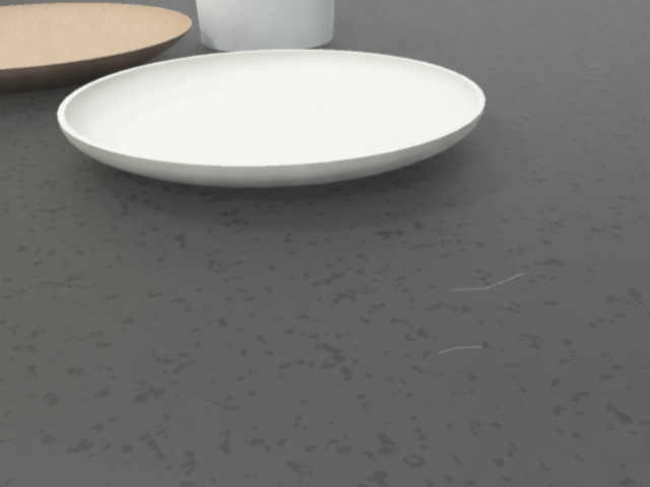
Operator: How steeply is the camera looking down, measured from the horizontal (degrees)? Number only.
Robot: 25
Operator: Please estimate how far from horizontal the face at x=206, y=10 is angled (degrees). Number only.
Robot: 86
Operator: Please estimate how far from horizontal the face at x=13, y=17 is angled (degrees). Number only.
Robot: 36
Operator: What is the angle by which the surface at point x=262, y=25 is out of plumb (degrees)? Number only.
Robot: 3
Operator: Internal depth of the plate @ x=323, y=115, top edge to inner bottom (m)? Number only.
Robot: 0.015
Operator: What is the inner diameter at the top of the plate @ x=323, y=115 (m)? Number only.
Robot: 0.170
